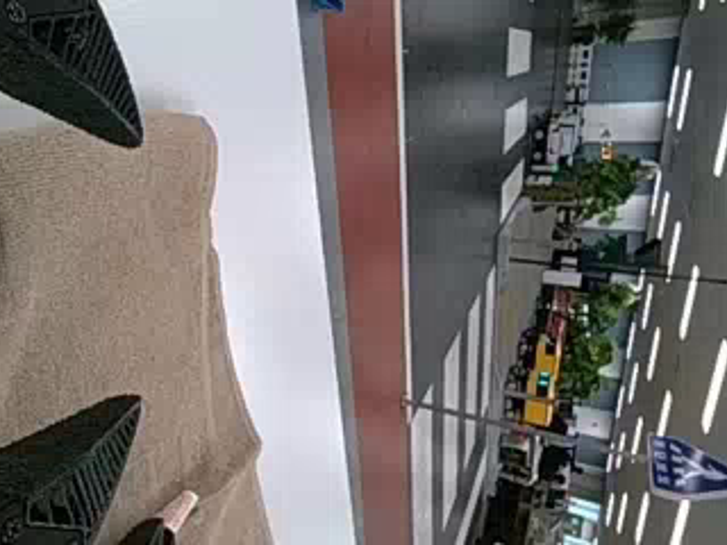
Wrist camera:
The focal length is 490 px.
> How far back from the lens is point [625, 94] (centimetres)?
roughly 1212.9 cm
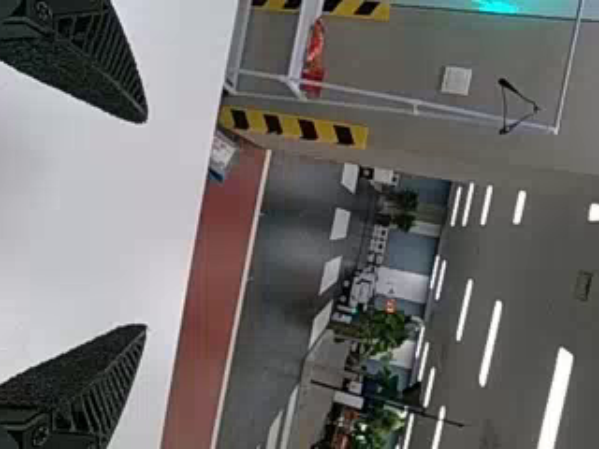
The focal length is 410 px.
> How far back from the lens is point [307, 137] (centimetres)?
roughly 206.7 cm
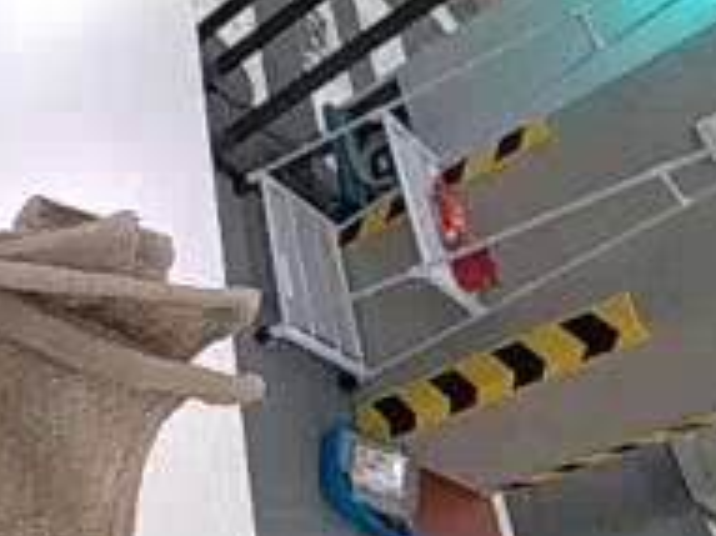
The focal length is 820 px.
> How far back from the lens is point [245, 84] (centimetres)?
roughly 266.1 cm
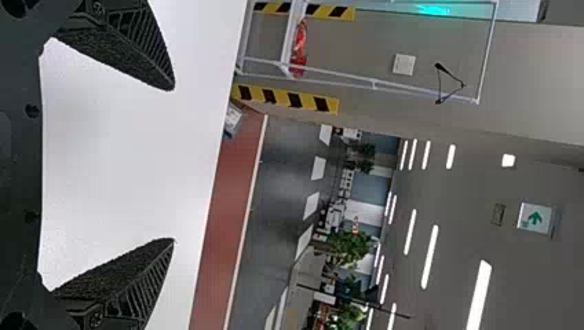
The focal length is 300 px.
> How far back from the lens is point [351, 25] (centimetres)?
roughly 197.2 cm
